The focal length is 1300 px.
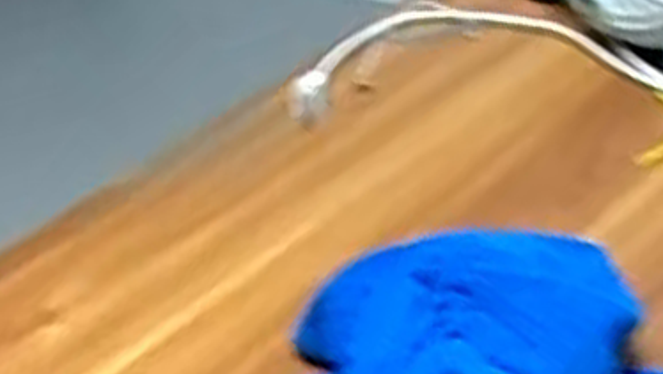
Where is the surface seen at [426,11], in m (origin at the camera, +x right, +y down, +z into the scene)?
(0.069, -0.128, 0.949)

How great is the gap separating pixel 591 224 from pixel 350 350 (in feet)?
0.69

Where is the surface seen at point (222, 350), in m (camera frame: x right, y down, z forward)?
(-0.057, 0.086, 0.690)

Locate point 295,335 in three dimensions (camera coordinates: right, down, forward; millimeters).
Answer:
(-19, 77, 670)

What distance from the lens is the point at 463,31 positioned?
90.1 cm

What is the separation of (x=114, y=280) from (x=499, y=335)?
0.836 feet

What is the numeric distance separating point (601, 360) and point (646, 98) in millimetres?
303

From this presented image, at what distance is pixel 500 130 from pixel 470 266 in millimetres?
244

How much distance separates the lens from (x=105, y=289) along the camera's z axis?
722 millimetres

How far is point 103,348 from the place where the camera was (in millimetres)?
694

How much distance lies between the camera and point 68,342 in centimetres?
69.8

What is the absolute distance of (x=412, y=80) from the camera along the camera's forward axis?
0.86m

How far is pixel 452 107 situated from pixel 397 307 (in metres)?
0.27

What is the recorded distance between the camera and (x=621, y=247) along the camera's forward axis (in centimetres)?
73.8

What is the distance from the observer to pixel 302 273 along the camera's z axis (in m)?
0.71

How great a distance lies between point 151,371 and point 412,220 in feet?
0.59

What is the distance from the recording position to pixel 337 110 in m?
0.84

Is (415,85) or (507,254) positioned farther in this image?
(415,85)

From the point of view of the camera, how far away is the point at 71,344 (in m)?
0.70
